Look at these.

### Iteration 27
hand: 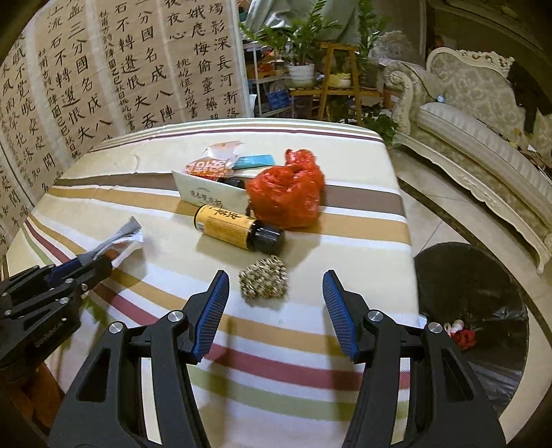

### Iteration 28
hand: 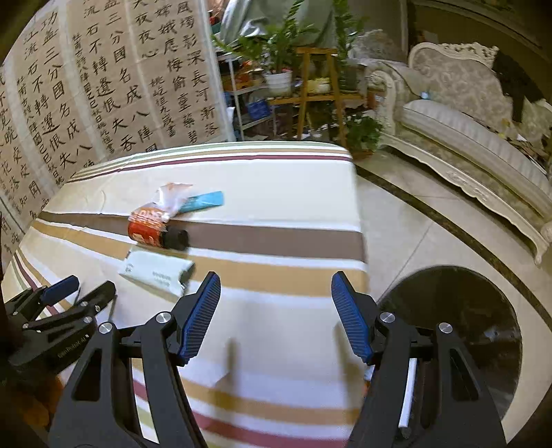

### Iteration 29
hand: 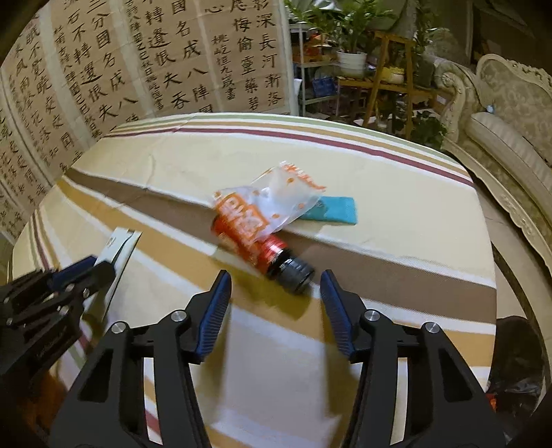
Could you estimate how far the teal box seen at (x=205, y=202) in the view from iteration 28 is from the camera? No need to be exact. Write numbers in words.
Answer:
twenty-two centimetres
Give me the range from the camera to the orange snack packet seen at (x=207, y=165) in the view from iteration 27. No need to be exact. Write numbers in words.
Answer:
nineteen centimetres
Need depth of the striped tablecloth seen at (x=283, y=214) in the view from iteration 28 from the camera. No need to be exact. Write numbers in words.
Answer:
twenty centimetres
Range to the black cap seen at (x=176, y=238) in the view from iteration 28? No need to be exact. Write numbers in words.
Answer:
seventeen centimetres
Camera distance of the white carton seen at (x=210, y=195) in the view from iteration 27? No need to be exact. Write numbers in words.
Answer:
seventeen centimetres
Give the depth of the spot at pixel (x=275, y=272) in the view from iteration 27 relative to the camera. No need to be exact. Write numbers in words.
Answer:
thirteen centimetres
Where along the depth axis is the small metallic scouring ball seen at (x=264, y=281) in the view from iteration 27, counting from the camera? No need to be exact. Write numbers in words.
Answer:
thirteen centimetres
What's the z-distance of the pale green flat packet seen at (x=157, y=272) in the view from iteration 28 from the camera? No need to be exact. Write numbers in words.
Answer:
sixteen centimetres
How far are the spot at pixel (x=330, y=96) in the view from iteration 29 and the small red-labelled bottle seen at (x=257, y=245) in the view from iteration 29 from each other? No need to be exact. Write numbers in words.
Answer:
one hundred thirty-six centimetres
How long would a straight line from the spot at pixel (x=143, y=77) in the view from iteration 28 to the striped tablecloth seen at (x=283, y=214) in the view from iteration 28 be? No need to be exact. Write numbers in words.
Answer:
ninety-two centimetres
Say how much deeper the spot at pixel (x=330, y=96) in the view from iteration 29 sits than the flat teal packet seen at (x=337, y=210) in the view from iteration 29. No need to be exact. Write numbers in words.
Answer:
one hundred centimetres
